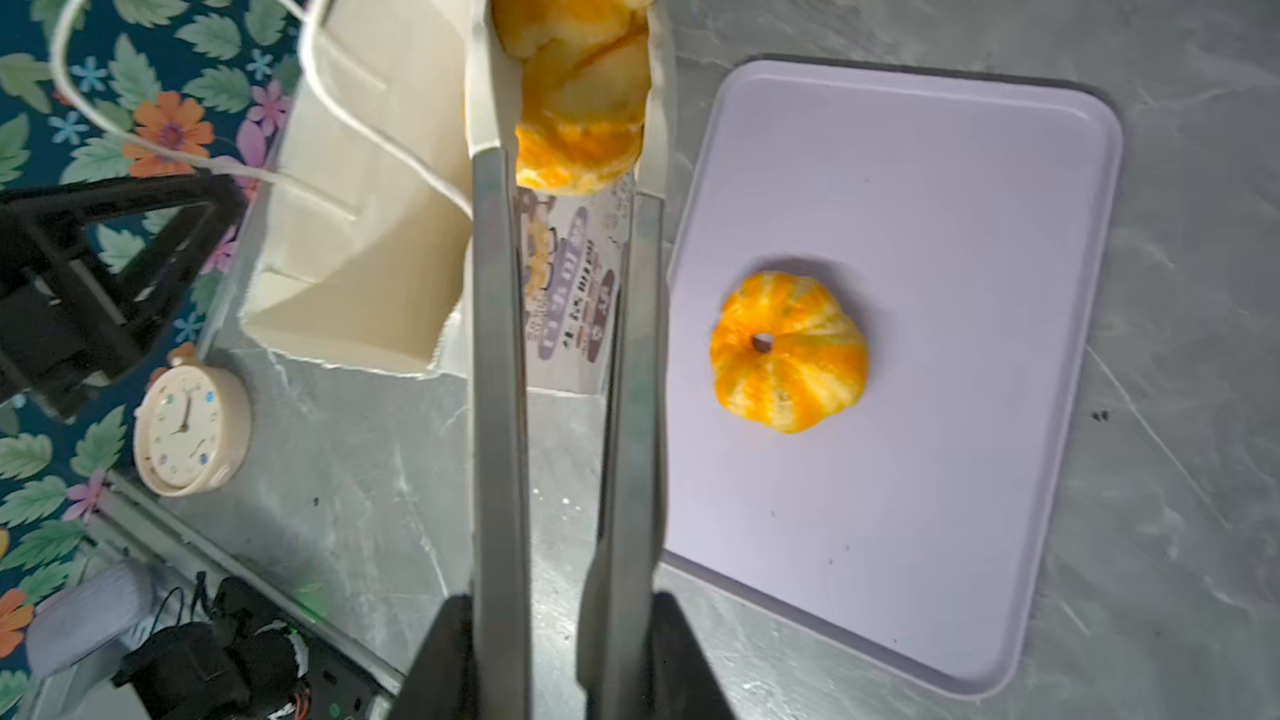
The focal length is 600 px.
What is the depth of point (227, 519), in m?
0.62
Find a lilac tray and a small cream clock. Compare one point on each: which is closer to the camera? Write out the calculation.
Lilac tray: at (927, 191), depth ~ 44.0 cm
Small cream clock: at (196, 409), depth ~ 62.2 cm
Comparison: 44.0 < 62.2
Closer to the camera: lilac tray
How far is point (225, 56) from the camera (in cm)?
69.0
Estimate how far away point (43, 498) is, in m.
0.64
